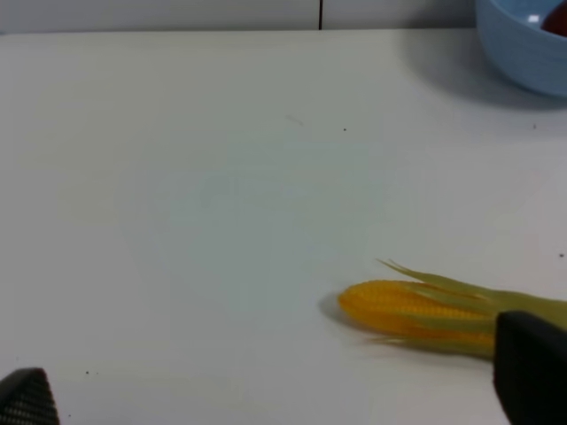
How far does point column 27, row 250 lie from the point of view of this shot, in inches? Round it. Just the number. 18
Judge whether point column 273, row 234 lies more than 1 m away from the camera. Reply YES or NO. NO
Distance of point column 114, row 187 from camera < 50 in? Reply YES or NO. YES
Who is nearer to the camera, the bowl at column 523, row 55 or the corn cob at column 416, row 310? corn cob
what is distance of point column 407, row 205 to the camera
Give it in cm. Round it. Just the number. 51
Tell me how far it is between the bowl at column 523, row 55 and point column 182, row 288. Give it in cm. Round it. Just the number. 41
